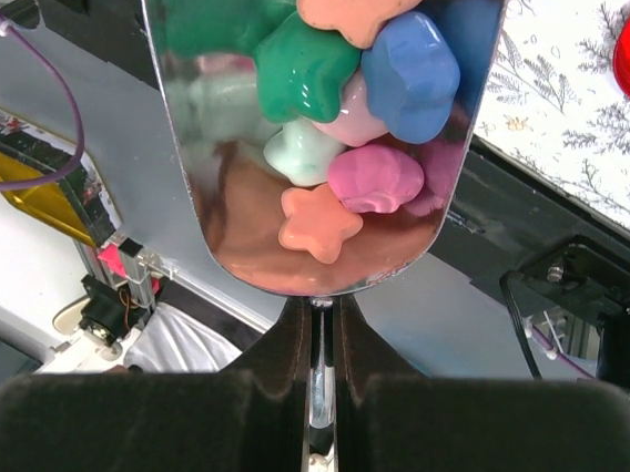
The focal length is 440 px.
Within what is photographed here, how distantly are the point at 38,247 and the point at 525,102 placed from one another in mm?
2104

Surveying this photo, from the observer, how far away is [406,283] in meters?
0.448

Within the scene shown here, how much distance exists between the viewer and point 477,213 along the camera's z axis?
0.331 metres

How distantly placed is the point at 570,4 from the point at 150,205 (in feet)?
1.730

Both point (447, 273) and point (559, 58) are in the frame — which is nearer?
point (559, 58)

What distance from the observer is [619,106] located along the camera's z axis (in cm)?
22.6

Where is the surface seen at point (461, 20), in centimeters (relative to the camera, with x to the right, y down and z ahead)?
(2.6, -3.8, 7.5)

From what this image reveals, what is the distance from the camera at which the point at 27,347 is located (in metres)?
1.911

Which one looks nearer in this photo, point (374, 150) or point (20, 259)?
point (374, 150)

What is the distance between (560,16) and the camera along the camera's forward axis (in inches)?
8.17

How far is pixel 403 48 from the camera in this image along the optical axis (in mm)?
77

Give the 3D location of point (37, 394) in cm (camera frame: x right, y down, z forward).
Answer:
(-2.1, 1.2, 3.4)

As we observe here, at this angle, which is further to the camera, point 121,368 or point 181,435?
point 121,368

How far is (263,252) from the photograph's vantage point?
11.0 centimetres

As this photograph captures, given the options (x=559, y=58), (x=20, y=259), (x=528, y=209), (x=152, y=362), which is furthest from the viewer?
(x=20, y=259)

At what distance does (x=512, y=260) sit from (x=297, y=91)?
1.041ft

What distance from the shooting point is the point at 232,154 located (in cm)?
9.9

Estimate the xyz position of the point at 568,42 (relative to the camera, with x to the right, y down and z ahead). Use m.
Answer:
(0.128, -0.098, 0.214)

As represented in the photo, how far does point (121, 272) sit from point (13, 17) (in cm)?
49.9

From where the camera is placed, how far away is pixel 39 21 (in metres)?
0.401

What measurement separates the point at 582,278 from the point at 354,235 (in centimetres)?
29.6

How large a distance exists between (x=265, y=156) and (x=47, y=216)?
69.2 cm

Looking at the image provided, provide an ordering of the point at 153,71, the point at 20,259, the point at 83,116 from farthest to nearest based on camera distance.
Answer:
the point at 20,259, the point at 83,116, the point at 153,71
